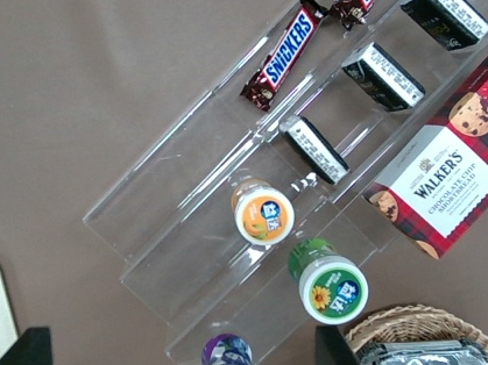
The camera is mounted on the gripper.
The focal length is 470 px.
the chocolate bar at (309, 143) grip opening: 0.03 m
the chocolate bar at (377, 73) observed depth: 0.42 m
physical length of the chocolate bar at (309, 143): 0.08 m
